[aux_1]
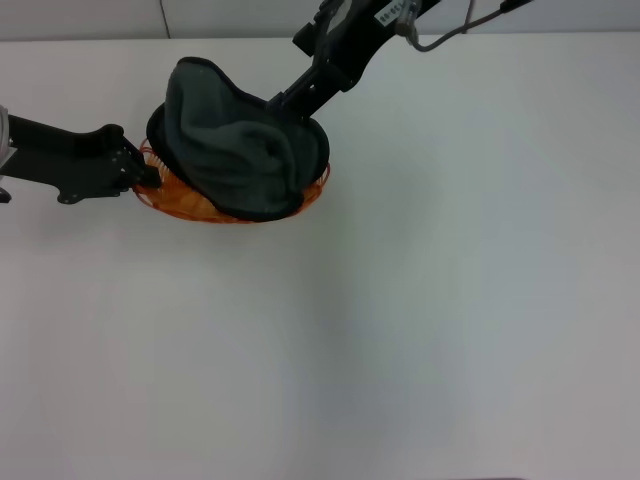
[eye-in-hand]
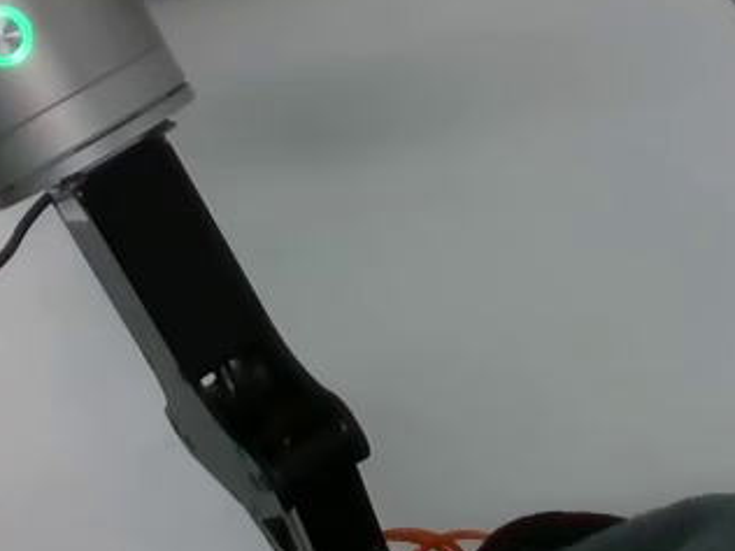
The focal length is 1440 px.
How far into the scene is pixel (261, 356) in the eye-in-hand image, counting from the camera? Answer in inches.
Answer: 11.2 inches
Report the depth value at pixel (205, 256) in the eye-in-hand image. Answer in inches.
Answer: 11.0 inches
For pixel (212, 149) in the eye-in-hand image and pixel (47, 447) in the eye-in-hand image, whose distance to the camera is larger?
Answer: pixel (212, 149) in the eye-in-hand image
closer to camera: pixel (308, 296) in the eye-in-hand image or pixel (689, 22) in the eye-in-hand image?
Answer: pixel (308, 296) in the eye-in-hand image
